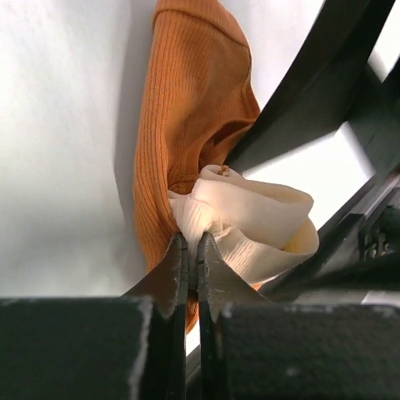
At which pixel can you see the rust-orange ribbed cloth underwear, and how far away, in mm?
(188,109), 159 mm

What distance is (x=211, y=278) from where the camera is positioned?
9.1 cm

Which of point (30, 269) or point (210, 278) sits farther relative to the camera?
point (30, 269)

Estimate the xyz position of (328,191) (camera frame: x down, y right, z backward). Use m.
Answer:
(-0.009, 0.136, -0.342)

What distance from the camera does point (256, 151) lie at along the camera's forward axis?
0.561ft

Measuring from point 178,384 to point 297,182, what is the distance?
237mm

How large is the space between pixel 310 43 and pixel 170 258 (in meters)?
0.105

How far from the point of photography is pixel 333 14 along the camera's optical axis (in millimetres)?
125

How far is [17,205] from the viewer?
0.361 feet

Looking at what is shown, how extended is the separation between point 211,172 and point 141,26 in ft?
0.241

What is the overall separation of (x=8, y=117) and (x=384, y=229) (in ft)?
1.629

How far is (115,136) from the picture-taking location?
0.138 metres

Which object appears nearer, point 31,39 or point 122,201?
point 31,39

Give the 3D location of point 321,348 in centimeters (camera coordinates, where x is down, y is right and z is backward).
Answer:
(1.4, 1.2, -3.1)

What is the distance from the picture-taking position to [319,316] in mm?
32

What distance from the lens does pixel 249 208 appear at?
14.5 centimetres

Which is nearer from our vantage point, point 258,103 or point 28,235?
point 28,235

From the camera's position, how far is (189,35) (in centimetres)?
15.1
